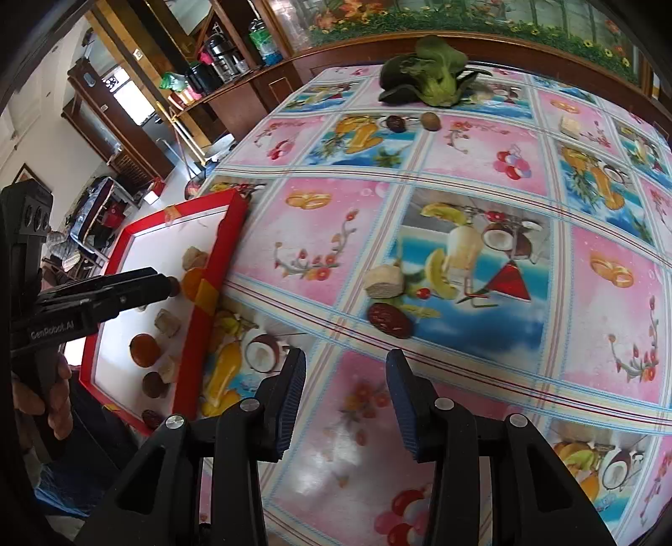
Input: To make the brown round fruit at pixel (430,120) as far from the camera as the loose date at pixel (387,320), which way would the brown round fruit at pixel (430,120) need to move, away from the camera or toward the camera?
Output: toward the camera
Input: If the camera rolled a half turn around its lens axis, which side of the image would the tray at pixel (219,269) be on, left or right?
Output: right
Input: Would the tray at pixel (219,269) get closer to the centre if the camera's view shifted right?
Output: no
